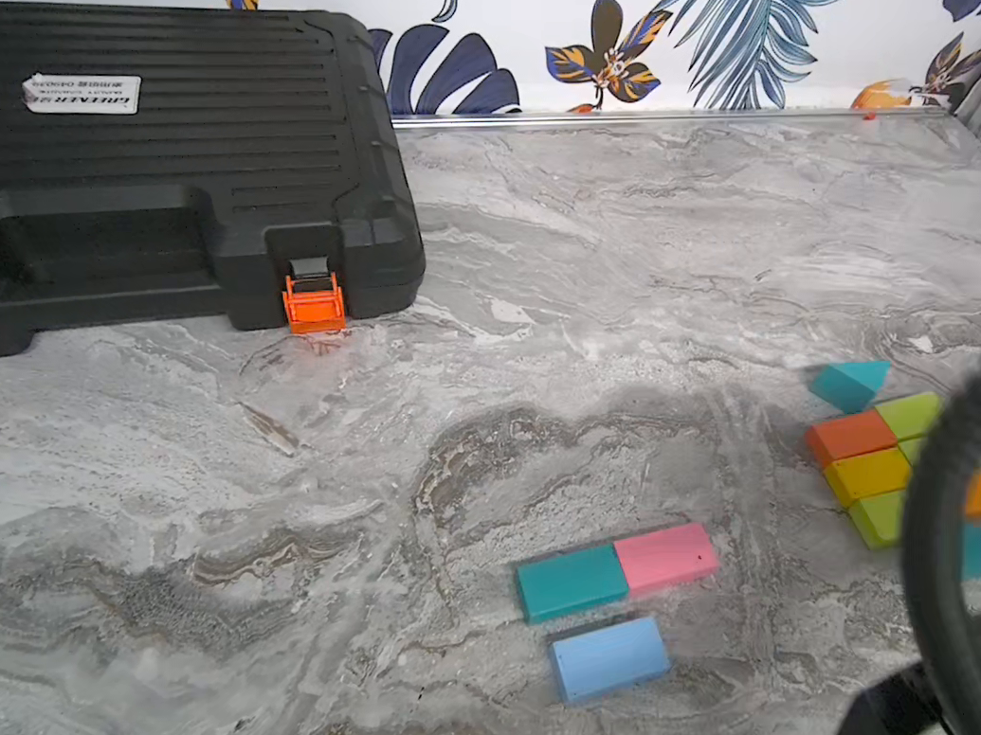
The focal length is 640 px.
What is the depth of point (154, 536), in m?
0.35
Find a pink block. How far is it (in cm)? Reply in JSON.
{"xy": [669, 559], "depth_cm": 37.8}
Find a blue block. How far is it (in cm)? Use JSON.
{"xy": [606, 658], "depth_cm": 35.0}
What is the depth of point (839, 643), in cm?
38.2
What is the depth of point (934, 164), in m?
0.71
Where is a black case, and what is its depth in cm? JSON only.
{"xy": [31, 220], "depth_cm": 37.0}
